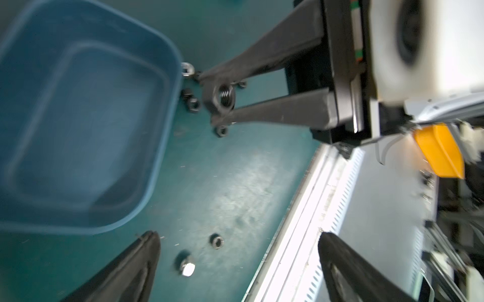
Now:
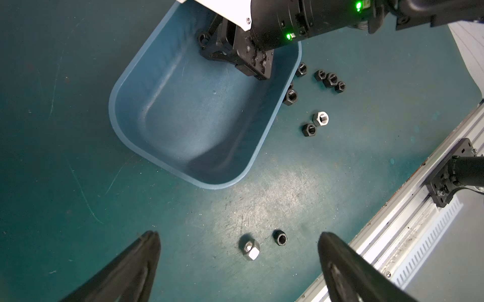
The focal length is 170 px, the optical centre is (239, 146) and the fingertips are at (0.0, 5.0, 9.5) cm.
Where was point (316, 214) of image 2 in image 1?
[248, 204]
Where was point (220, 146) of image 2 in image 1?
[127, 176]
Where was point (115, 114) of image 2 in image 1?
out of view
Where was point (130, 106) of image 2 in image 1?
out of view
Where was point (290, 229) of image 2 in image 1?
[225, 229]
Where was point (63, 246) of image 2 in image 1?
out of view
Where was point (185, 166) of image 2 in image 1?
[86, 213]
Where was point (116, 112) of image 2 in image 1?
out of view
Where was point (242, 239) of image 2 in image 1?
[177, 260]
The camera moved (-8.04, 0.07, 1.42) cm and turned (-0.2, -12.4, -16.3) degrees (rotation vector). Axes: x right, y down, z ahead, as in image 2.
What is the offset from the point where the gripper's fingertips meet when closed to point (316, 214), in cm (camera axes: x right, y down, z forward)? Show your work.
Match in image 1: (248, 204)
Lens distortion: small
With the camera's turn undone = (248, 204) rotated by (0.2, 12.4, 16.3) degrees = (268, 210)
Parallax in x = 268 - 316 = -48 px
Pixels from centre = 268 - 239 = 29 px
Depth = (focal length × move right - pixels from centre × move ahead) / parallax = (170 × (-8.04) - 29 × 1.42) / (-48) = (-1366.8 - 41.18) / (-48) = -1407.98 / (-48) = 29.3 cm
Right of the camera ≈ 13.4 cm
Down from the camera ≈ 11.0 cm
Offset = (right, down, depth) - fingertips = (13.4, 11.0, 29.3) - (0.0, 5.0, 9.5) = (13.4, 6.0, 19.8) cm
Between the fingers? no
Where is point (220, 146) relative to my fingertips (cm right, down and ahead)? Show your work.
Match in image 1: (127, 176)
Lens distortion: small
With the camera's turn undone = (127, 176) rotated by (0.2, 12.4, 16.3) degrees = (170, 148)
Parallax in x = 170 - 220 = -50 px
Pixels from centre = 170 - 239 = -69 px
Depth = (focal length × move right - pixels from centre × move ahead) / parallax = (170 × (-8.04) - (-69) × 1.42) / (-50) = (-1366.8 - (-97.98)) / (-50) = -1268.82 / (-50) = 25.4 cm
Right of the camera = (x - centre x) × depth / focal length = (220 - 239) × 25.4 / 170 = -2.8 cm
Down from the camera = (y - centre y) × depth / focal length = (146 - 146) × 25.4 / 170 = 0.0 cm
Offset = (right, down, depth) - fingertips = (-2.8, 0.0, 25.4) - (0.0, 5.0, 9.5) = (-2.8, -5.0, 15.9) cm
Between the fingers? no
